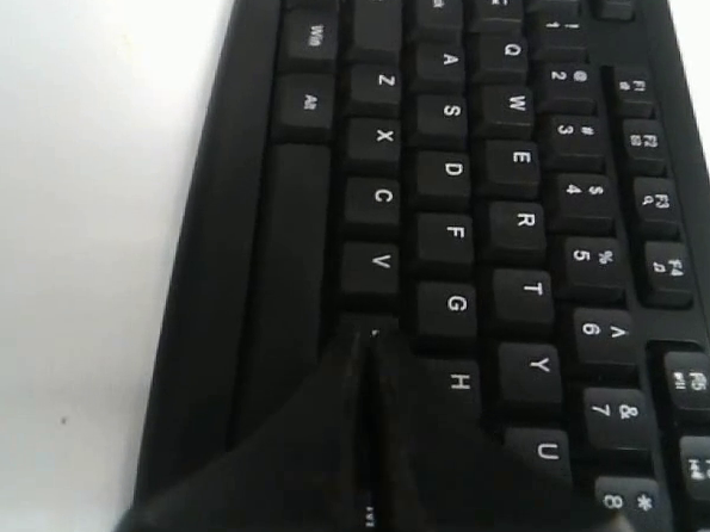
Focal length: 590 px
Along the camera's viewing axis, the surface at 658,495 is 131 mm out.
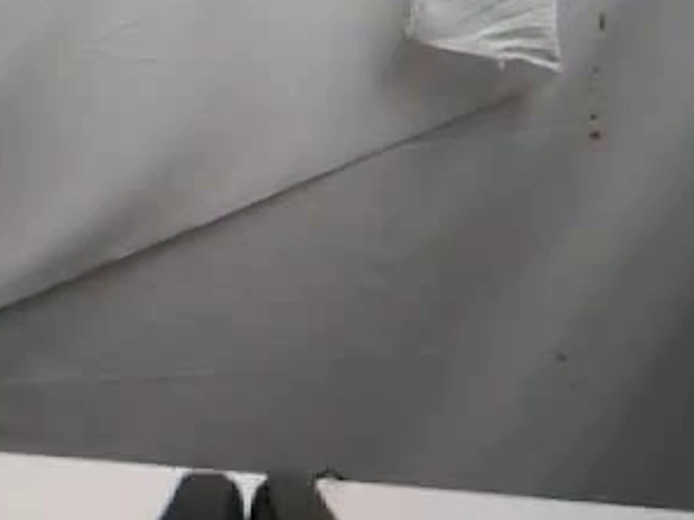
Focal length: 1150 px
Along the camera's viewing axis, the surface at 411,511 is 727 mm out.
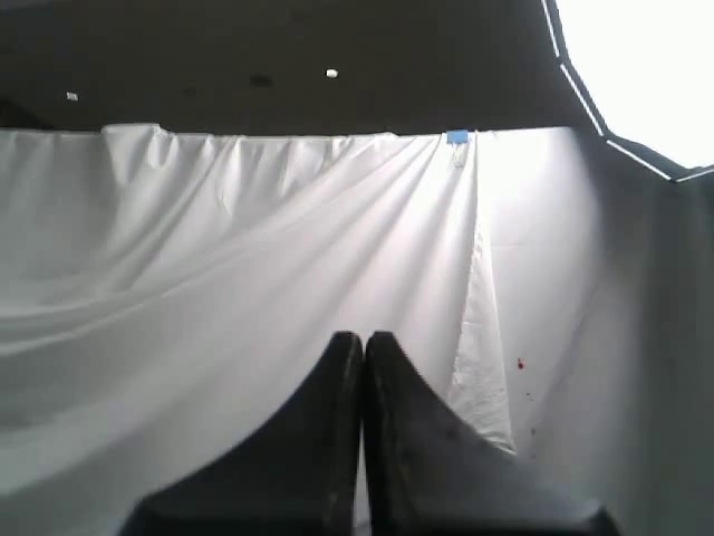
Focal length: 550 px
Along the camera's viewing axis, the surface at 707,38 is 823 mm out.
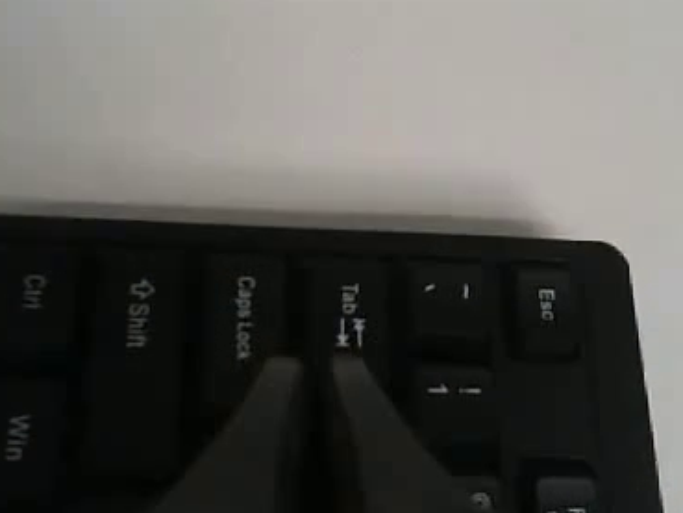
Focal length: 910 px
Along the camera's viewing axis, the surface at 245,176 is 197 mm out.
